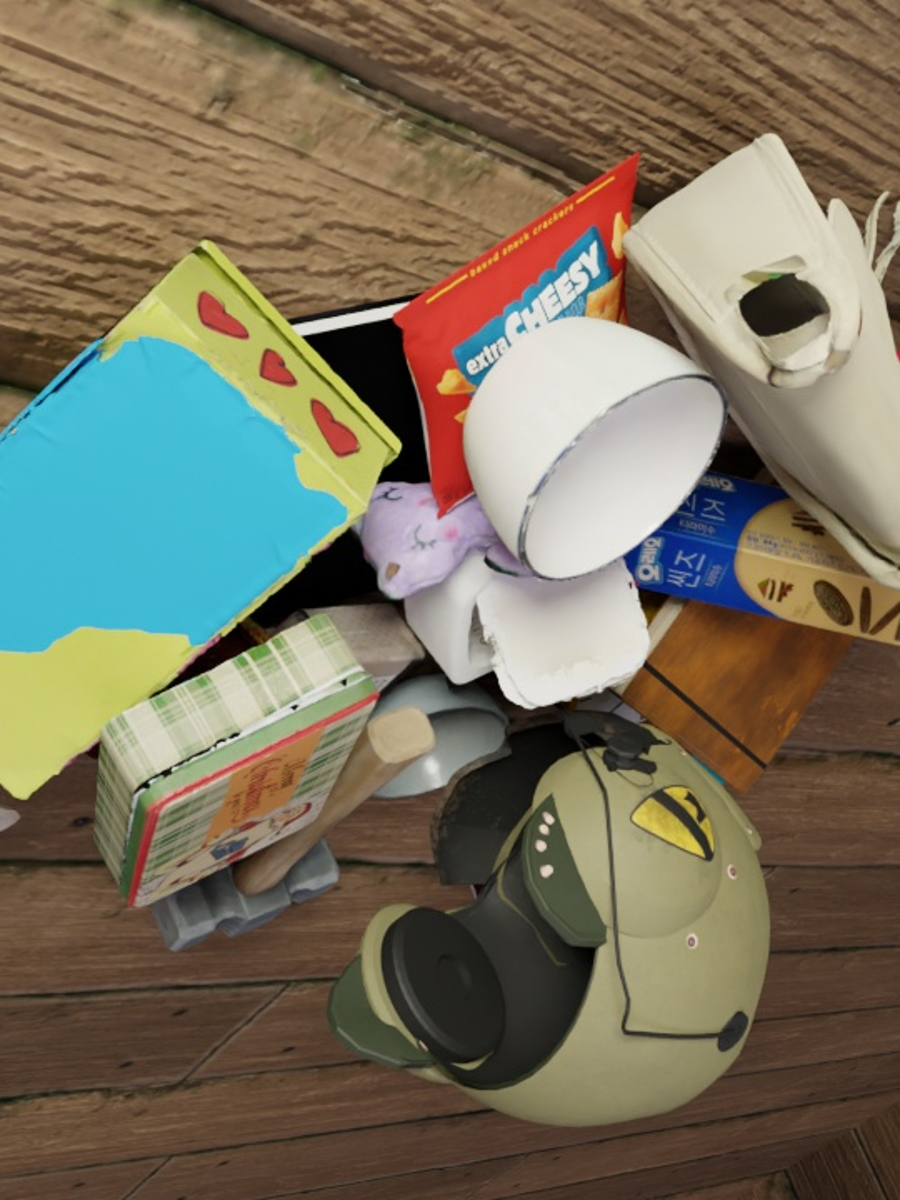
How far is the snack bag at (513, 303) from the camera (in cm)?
68.8
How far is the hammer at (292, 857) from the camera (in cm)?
91.6
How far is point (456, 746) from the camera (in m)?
0.95
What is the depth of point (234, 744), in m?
0.70
